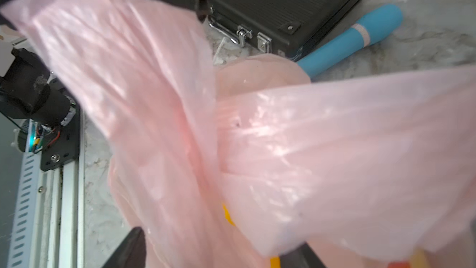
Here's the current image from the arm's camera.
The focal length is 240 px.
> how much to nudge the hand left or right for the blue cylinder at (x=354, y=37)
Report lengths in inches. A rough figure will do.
right: 8
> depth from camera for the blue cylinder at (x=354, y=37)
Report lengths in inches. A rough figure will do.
14
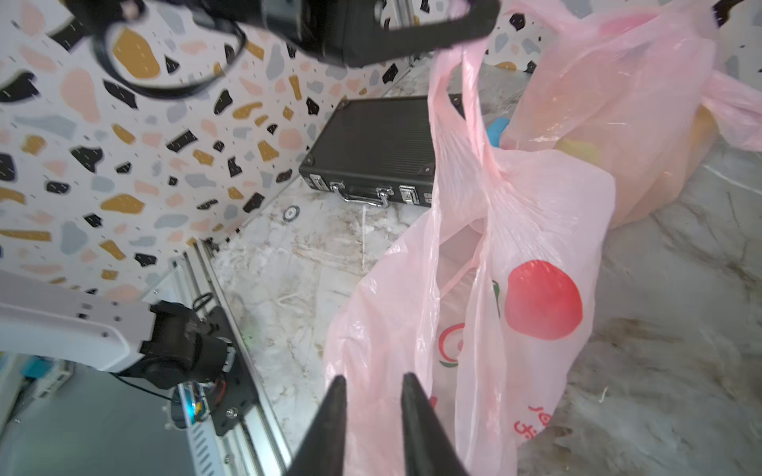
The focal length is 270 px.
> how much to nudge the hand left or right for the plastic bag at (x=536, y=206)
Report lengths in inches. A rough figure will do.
right: 4
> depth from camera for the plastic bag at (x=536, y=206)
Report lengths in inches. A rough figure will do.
7
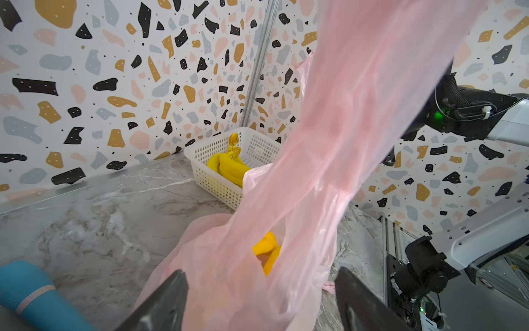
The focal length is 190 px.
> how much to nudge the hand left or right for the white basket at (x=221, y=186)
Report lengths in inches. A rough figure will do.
left: 4
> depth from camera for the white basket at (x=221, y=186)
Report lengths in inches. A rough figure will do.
19
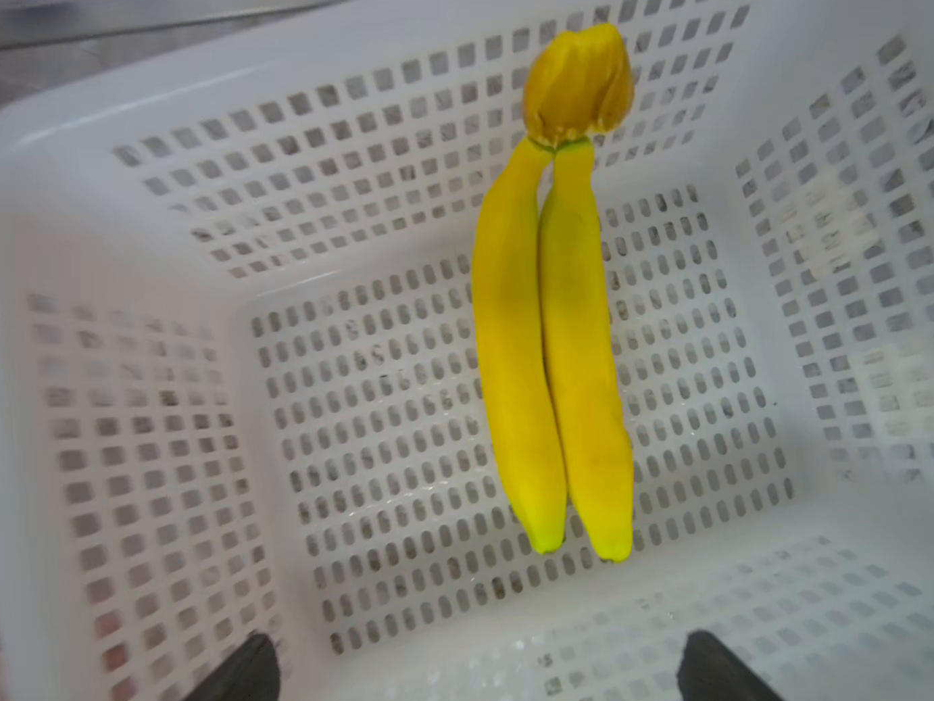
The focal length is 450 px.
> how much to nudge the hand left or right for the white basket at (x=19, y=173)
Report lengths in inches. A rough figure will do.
left: 6
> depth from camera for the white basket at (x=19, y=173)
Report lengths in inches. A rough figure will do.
6
